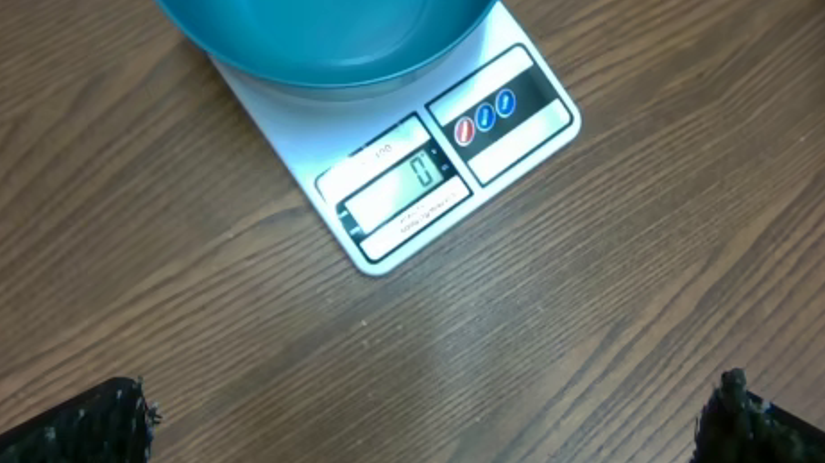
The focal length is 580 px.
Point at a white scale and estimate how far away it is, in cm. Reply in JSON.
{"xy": [405, 154], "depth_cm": 31.4}
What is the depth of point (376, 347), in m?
0.315
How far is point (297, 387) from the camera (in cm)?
30.9
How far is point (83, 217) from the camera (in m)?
0.316
